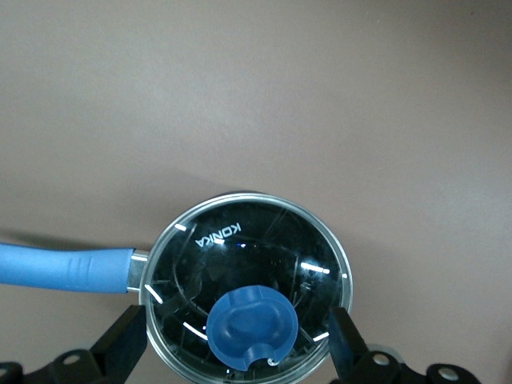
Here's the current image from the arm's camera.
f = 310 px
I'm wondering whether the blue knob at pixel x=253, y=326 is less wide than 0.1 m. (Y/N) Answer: Y
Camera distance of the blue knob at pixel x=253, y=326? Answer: 0.204 m
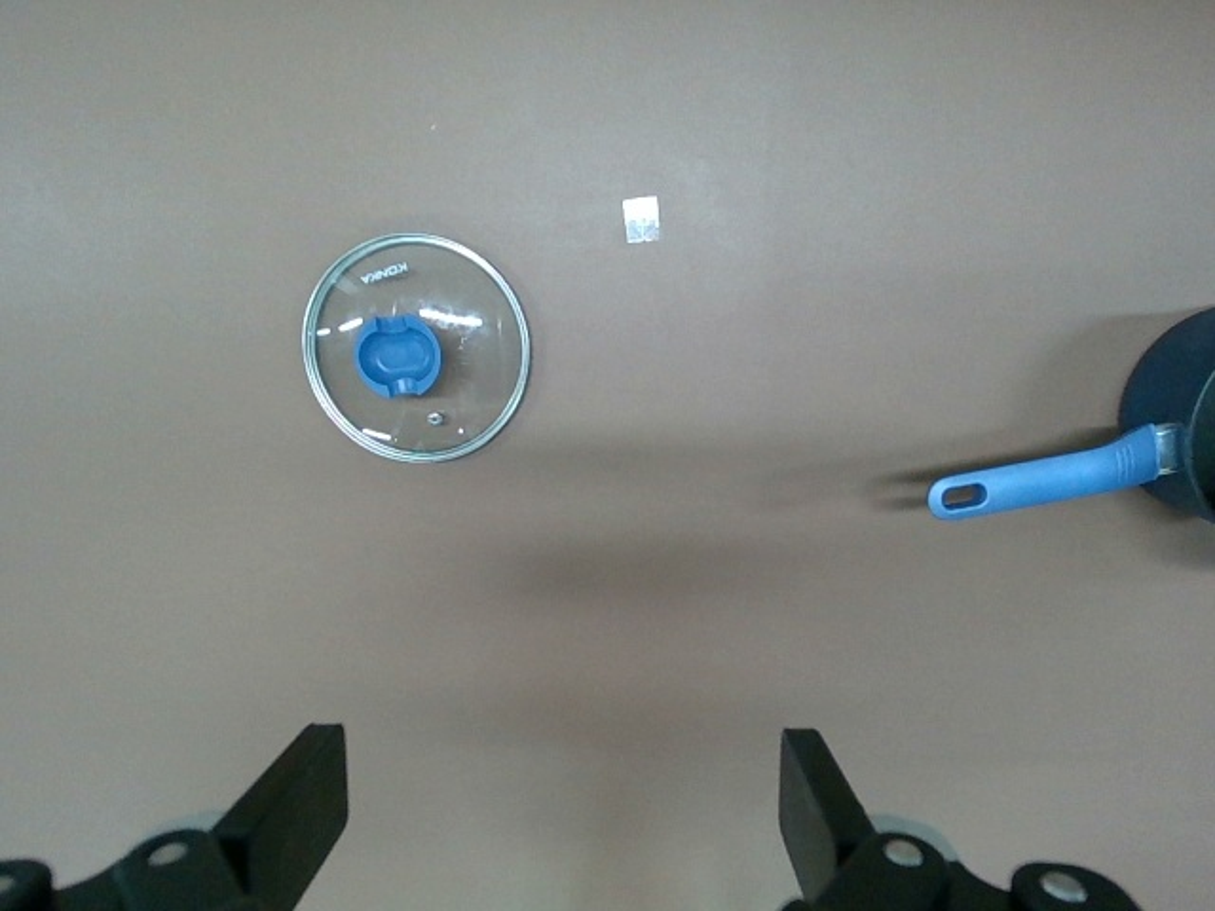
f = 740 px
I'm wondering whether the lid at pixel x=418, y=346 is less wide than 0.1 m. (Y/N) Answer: N
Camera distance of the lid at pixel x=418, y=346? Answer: 0.503 m
